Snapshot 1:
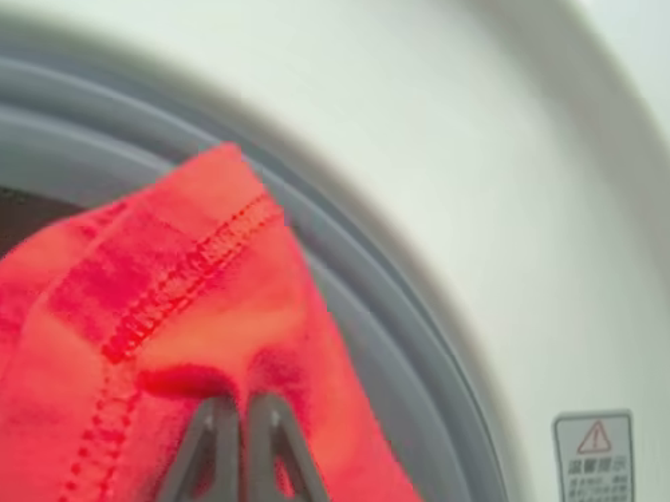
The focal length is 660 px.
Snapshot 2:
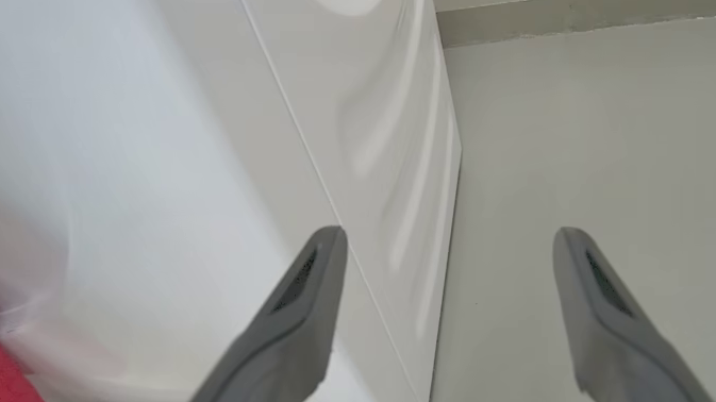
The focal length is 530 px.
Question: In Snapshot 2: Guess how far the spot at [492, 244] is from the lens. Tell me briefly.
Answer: Maybe 59.8 centimeters.

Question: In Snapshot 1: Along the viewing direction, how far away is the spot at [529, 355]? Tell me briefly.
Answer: Approximately 17.3 centimeters.

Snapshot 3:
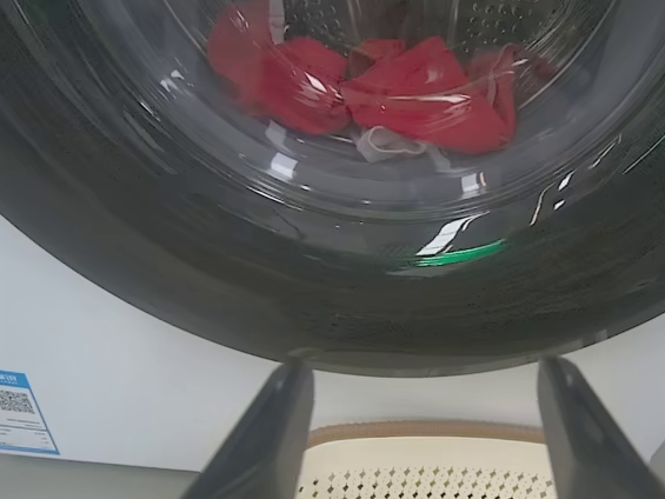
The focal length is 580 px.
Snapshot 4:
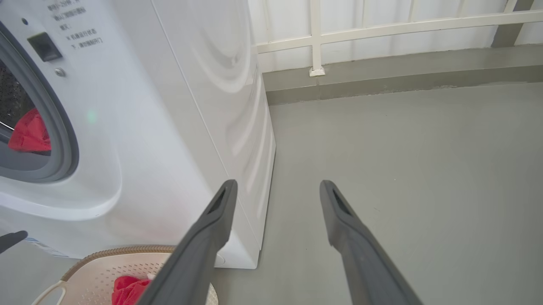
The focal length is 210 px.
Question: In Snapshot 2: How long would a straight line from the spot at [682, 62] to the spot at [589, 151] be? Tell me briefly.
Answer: Somewhere around 24.7 centimeters.

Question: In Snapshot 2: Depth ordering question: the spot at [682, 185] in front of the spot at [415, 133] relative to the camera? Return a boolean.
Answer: false

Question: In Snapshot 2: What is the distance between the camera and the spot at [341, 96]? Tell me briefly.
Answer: About 31.6 centimeters.

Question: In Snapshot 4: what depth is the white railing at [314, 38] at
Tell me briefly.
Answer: The white railing at [314, 38] sits about 88.8 centimeters away.

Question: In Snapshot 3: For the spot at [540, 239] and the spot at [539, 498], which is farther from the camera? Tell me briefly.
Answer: It would be the spot at [539, 498].

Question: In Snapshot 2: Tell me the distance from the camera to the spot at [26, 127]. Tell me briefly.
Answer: Somewhere near 25.3 centimeters.

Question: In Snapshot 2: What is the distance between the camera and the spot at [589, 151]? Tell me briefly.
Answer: 65.4 centimeters, roughly.

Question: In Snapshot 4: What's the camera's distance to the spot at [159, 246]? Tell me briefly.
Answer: It's 38.2 centimeters away.

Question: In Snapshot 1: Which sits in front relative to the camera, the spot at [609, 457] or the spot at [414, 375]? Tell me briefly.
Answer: The spot at [414, 375] is closer to the camera.

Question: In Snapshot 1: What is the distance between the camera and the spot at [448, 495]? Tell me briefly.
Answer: Maybe 16.8 centimeters.

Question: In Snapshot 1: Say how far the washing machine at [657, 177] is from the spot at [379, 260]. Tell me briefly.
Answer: Around 7.2 centimeters, point to point.

